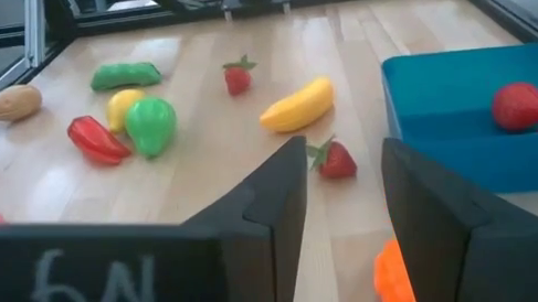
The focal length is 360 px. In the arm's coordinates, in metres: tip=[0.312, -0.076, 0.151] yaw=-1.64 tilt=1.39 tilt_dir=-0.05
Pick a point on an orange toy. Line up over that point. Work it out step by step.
Orange toy: at (392, 283)
Where the gripper would land: below the image
Offset right in the image ≈ 0.023 m
Offset up in the image ≈ 0.038 m
Image right, in the arm's axes = (cos(yaw), sin(yaw)) = (cos(-1.64), sin(-1.64)) = (-0.069, -0.998)
Image up, in the arm's axes = (-sin(yaw), cos(yaw)) = (0.998, -0.069)
Move = offset right * image right + offset up * image up = 0.023 * (-0.069, -0.998) + 0.038 * (0.998, -0.069) = (0.036, -0.026) m
New position = tip + move = (0.312, -0.076) + (0.036, -0.026) = (0.348, -0.102) m
Length of the move = sqrt(0.036^2 + (-0.026)^2) = 0.044 m
Lined up to begin with (within 0.02 m)? 0.044 >= 0.02, so no
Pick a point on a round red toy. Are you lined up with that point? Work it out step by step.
Round red toy: at (519, 105)
Where the gripper would land: below the image
Offset right in the image ≈ 0.165 m
Offset up in the image ≈ 0.188 m
Image right, in the arm's axes = (cos(yaw), sin(yaw)) = (cos(-1.64), sin(-1.64)) = (-0.069, -0.998)
Image up, in the arm's axes = (-sin(yaw), cos(yaw)) = (0.998, -0.069)
Move = offset right * image right + offset up * image up = 0.165 * (-0.069, -0.998) + 0.188 * (0.998, -0.069) = (0.176, -0.178) m
New position = tip + move = (0.312, -0.076) + (0.176, -0.178) = (0.488, -0.254) m
Length of the move = sqrt(0.176^2 + (-0.178)^2) = 0.250 m
Lined up (within 0.02 m)? 0.250 >= 0.02, so no
